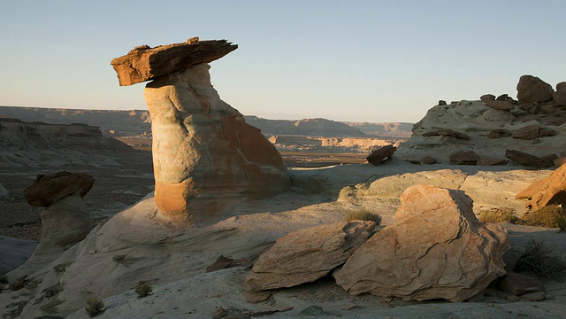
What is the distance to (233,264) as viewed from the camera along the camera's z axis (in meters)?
9.99

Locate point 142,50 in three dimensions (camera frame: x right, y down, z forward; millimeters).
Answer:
(-3419, -2643, 12867)

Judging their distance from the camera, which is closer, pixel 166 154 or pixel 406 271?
pixel 406 271

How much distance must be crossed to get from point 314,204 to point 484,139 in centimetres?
1080

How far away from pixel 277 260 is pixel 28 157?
56142 mm

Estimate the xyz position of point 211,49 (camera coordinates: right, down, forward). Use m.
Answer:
(-1.73, -2.68, 12.85)

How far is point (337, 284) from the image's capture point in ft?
24.4

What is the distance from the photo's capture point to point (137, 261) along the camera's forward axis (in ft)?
39.0

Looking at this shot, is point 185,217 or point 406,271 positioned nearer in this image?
point 406,271

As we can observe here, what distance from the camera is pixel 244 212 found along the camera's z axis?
12.6 meters

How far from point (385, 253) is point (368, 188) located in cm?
681

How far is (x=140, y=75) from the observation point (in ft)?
41.8

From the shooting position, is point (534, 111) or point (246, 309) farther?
point (534, 111)

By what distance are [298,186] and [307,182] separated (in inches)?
10.2

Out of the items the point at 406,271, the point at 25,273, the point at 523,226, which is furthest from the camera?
the point at 25,273

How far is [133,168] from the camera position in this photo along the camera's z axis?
61.4m

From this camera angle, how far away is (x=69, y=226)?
1573cm

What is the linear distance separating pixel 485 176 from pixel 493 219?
110 inches

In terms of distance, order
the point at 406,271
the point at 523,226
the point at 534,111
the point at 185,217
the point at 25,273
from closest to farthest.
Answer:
the point at 406,271, the point at 523,226, the point at 185,217, the point at 25,273, the point at 534,111

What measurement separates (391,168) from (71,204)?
9550mm

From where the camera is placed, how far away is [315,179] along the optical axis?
14359 millimetres

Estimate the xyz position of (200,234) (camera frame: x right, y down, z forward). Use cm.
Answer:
(-188, 170, 1198)

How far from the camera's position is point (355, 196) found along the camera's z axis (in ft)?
45.1
